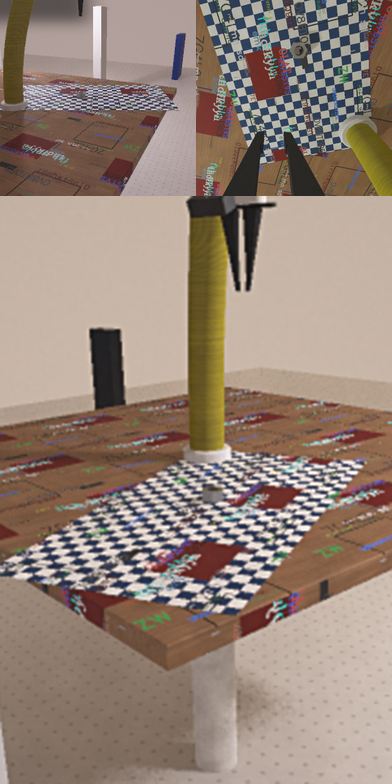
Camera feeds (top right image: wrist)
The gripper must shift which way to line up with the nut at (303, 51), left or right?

right

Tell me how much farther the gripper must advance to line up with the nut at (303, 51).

29.4 centimeters

